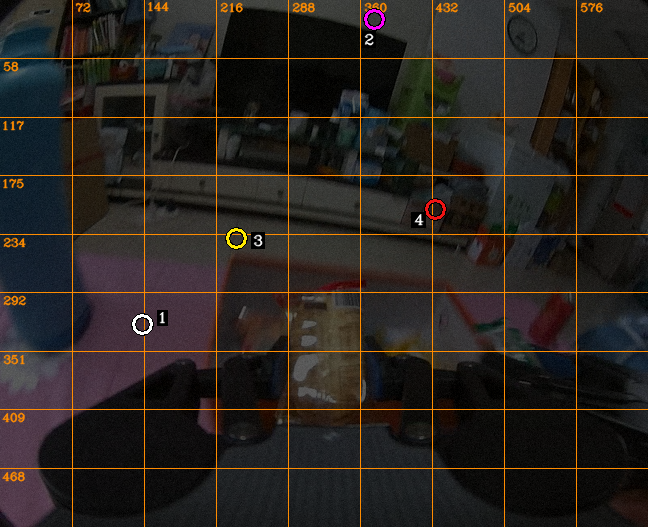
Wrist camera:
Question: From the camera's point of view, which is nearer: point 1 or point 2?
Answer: I'd say point 1.

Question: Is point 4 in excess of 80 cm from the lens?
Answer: Yes

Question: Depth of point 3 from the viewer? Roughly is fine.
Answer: It's 135 cm away.

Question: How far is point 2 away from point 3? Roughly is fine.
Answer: 173 cm

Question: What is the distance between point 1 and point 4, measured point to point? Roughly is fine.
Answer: It comes to 163 cm.

